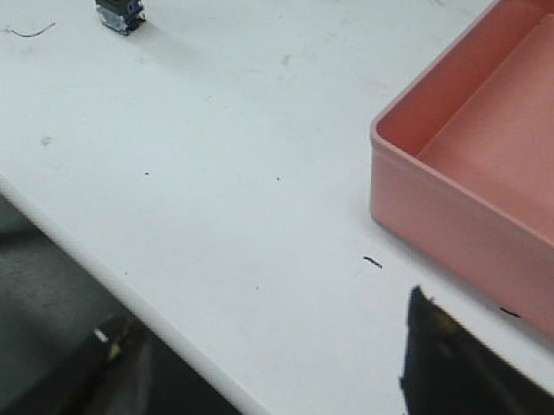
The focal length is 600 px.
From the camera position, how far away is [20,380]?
1.15 meters

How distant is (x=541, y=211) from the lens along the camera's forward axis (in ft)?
1.51

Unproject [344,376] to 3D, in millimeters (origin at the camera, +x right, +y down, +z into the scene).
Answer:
(44, 110, 401)

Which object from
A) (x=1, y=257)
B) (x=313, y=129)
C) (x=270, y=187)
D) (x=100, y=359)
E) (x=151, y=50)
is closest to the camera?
(x=100, y=359)

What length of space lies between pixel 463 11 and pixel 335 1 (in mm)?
123

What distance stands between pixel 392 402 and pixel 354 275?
0.295 feet

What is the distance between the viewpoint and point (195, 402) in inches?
44.17

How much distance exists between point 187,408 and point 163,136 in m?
0.74

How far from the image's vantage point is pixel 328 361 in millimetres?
406

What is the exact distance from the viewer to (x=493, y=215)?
353mm

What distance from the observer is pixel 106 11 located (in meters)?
0.56

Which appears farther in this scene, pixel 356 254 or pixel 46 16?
pixel 46 16

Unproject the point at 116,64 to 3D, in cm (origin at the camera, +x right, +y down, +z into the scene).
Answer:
(-14.9, -13.3, 55.5)

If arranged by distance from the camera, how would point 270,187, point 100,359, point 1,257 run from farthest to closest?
1. point 1,257
2. point 270,187
3. point 100,359

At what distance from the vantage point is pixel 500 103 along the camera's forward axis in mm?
517

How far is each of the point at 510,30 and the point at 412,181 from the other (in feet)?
0.70

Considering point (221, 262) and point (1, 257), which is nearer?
point (221, 262)

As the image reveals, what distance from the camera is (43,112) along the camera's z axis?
522 millimetres

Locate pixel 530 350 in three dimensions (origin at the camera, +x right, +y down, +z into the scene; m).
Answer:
(0.167, 0.094, 0.411)

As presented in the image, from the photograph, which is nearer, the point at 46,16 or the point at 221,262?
the point at 221,262

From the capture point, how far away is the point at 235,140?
0.51 m

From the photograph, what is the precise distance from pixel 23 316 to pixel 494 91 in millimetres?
1032

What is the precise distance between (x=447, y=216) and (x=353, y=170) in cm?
11.9
